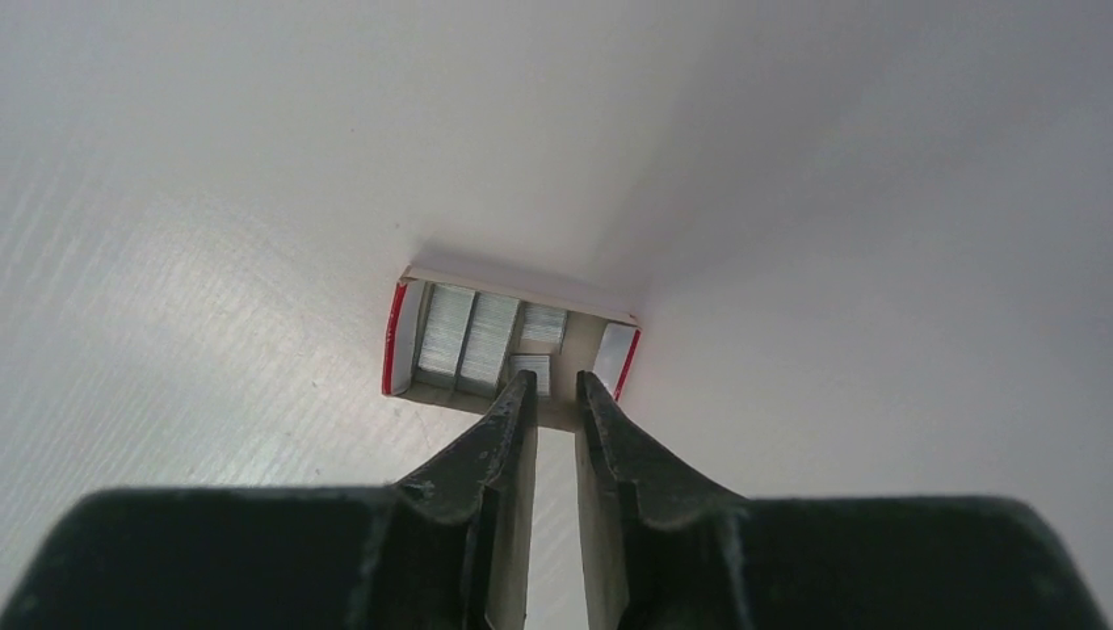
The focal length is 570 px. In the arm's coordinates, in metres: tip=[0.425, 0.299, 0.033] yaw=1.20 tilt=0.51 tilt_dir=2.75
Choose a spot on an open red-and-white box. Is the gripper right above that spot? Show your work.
Open red-and-white box: pixel (525, 295)
Where the gripper would land: (554, 348)
Offset right in the picture ≈ -0.008 m
Offset up in the picture ≈ 0.017 m
Picture right, in the arm's axes = (cos(yaw), sin(yaw)) = (cos(1.20), sin(1.20)) = (0.362, 0.932)
Picture up, in the arm's axes = (-sin(yaw), cos(yaw)) = (-0.932, 0.362)
Move = offset right · picture right + offset up · picture up = -0.008 · (0.362, 0.932) + 0.017 · (-0.932, 0.362) = (-0.019, -0.001) m
New position = tip + move = (0.425, 0.299) + (-0.019, -0.001) = (0.406, 0.298) m
Distance to move = √((-0.019)² + (-0.001)²) = 0.019 m
Lined up (within 0.02 m)? 0.019 < 0.02, so yes
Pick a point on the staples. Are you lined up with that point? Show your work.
Staples: pixel (490, 339)
Where the gripper would land: (554, 348)
Offset right in the picture ≈ -0.019 m
Offset up in the picture ≈ 0.004 m
Picture right, in the arm's axes = (cos(yaw), sin(yaw)) = (cos(1.20), sin(1.20)) = (0.362, 0.932)
Picture up, in the arm's axes = (-sin(yaw), cos(yaw)) = (-0.932, 0.362)
Move = offset right · picture right + offset up · picture up = -0.019 · (0.362, 0.932) + 0.004 · (-0.932, 0.362) = (-0.011, -0.016) m
New position = tip + move = (0.425, 0.299) + (-0.011, -0.016) = (0.414, 0.283) m
Distance to move = √((-0.011)² + (-0.016)²) = 0.019 m
Lined up (within 0.02 m)? 0.019 < 0.02, so yes
